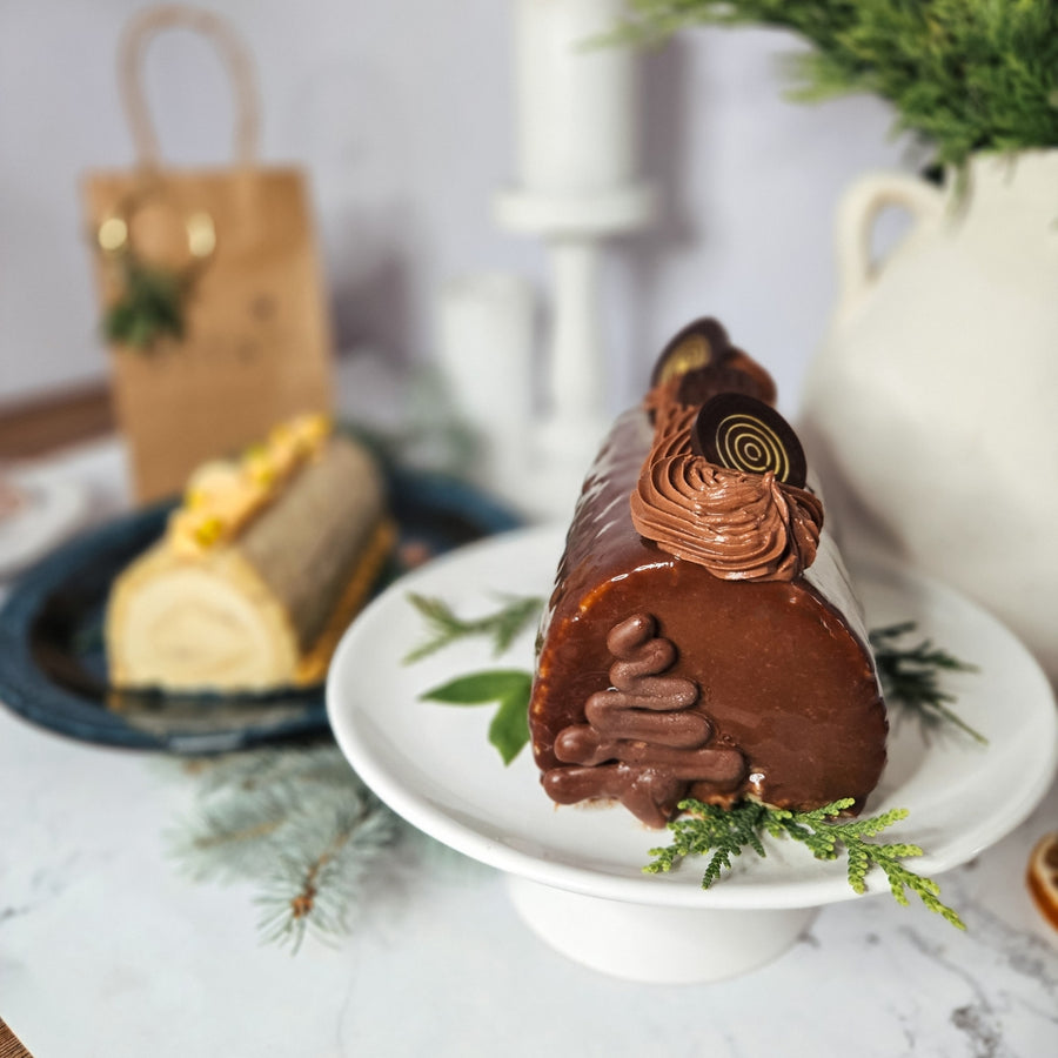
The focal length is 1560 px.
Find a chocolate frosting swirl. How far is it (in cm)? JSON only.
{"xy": [723, 513], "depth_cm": 37.9}
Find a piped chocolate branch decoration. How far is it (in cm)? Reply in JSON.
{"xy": [642, 734], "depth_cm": 39.9}
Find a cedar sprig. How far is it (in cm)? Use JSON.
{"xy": [803, 830], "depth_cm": 39.5}
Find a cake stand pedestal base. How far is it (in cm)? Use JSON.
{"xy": [655, 933], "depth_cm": 42.1}
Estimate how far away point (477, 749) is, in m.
0.44
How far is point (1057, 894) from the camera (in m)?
0.44
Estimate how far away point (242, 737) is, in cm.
49.5
